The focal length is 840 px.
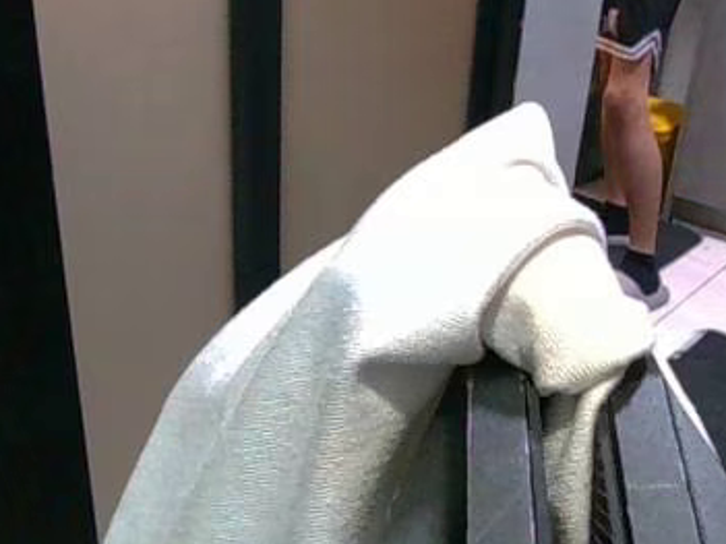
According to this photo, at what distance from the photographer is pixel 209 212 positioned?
34.25 inches

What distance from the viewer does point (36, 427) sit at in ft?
1.463

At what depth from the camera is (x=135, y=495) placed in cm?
12.6

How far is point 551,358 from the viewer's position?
0.079m

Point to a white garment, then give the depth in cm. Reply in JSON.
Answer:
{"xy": [342, 418], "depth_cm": 8.0}

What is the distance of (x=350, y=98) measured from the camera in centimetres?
90.6

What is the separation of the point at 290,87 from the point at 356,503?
81.2 centimetres

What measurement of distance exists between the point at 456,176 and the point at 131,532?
6.7 centimetres

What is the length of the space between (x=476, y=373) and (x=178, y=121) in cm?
76.8

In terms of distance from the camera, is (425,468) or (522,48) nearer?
(425,468)

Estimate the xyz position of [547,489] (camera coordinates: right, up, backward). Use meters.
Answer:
(0.016, -0.019, -0.073)

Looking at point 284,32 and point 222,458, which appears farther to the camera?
point 284,32

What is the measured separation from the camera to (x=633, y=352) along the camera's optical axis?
0.080 metres

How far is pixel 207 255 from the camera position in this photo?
0.888 metres

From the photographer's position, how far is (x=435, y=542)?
0.236 feet

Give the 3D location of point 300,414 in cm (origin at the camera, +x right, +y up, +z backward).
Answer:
(-0.6, -1.4, -8.3)

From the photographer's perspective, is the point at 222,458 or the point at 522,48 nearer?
the point at 222,458
